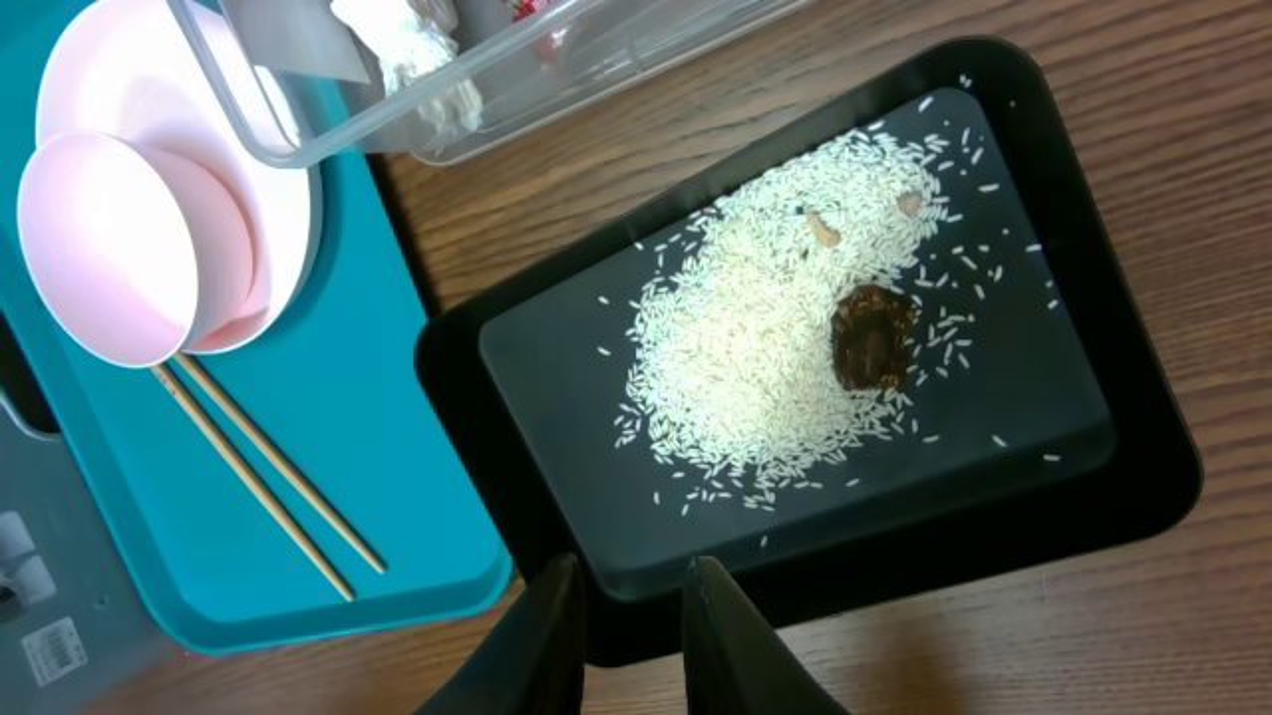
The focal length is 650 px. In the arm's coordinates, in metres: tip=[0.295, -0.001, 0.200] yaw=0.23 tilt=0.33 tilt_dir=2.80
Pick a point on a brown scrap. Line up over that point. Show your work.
Brown scrap: at (871, 320)
Spot straight below the gripper: (759, 323)
Offset right in the picture ~ 0.046 m
Offset up in the picture ~ 0.006 m
Picture right, in the arm's axes = (cos(yaw), sin(yaw)) = (cos(0.23), sin(0.23)) = (0.974, 0.228)
Picture up, in the arm's axes = (-sin(yaw), cos(yaw)) = (-0.228, 0.974)
Move = offset right * picture right + offset up * picture up = 0.046 * (0.974, 0.228) + 0.006 * (-0.228, 0.974) = (0.043, 0.016) m
New position = tip + move = (0.295, -0.001) + (0.043, 0.016) = (0.338, 0.015) m
Distance to move = sqrt(0.043**2 + 0.016**2) = 0.046 m
Lined up before the move (within 0.02 m)? 0.046 >= 0.02, so no
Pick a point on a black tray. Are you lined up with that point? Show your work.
Black tray: at (960, 513)
Spot straight below the gripper: (759, 323)
Offset right in the picture ~ 0.091 m
Offset up in the picture ~ -0.078 m
Picture right, in the arm's axes = (cos(yaw), sin(yaw)) = (cos(0.23), sin(0.23)) = (0.974, 0.228)
Picture up, in the arm's axes = (-sin(yaw), cos(yaw)) = (-0.228, 0.974)
Move = offset right * picture right + offset up * picture up = 0.091 * (0.974, 0.228) + (-0.078) * (-0.228, 0.974) = (0.106, -0.055) m
New position = tip + move = (0.295, -0.001) + (0.106, -0.055) = (0.401, -0.056) m
Distance to move = sqrt(0.106**2 + (-0.055)**2) = 0.119 m
Lined up (within 0.02 m)? 0.119 >= 0.02, so no
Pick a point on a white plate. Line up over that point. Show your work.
White plate: at (126, 88)
Spot straight below the gripper: (759, 323)
Offset right in the picture ~ -0.349 m
Offset up in the picture ~ 0.110 m
Picture right, in the arm's axes = (cos(yaw), sin(yaw)) = (cos(0.23), sin(0.23)) = (0.974, 0.228)
Picture up, in the arm's axes = (-sin(yaw), cos(yaw)) = (-0.228, 0.974)
Move = offset right * picture right + offset up * picture up = -0.349 * (0.974, 0.228) + 0.110 * (-0.228, 0.974) = (-0.365, 0.028) m
New position = tip + move = (0.295, -0.001) + (-0.365, 0.028) = (-0.070, 0.027) m
Distance to move = sqrt((-0.365)**2 + 0.028**2) = 0.366 m
Lined up before the move (within 0.02 m)? 0.366 >= 0.02, so no
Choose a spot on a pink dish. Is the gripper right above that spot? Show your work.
Pink dish: at (130, 219)
Spot straight below the gripper: (759, 323)
Offset right in the picture ~ -0.358 m
Offset up in the picture ~ 0.039 m
Picture right, in the arm's axes = (cos(yaw), sin(yaw)) = (cos(0.23), sin(0.23)) = (0.974, 0.228)
Picture up, in the arm's axes = (-sin(yaw), cos(yaw)) = (-0.228, 0.974)
Move = offset right * picture right + offset up * picture up = -0.358 * (0.974, 0.228) + 0.039 * (-0.228, 0.974) = (-0.358, -0.044) m
New position = tip + move = (0.295, -0.001) + (-0.358, -0.044) = (-0.063, -0.045) m
Distance to move = sqrt((-0.358)**2 + (-0.044)**2) = 0.361 m
Lined up (within 0.02 m)? 0.361 >= 0.02, so no
